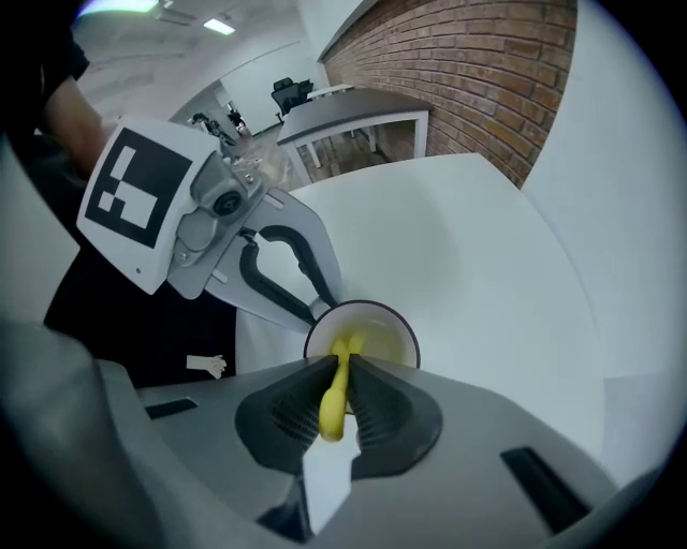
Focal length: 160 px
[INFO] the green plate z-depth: not visible
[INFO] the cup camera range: 14 cm
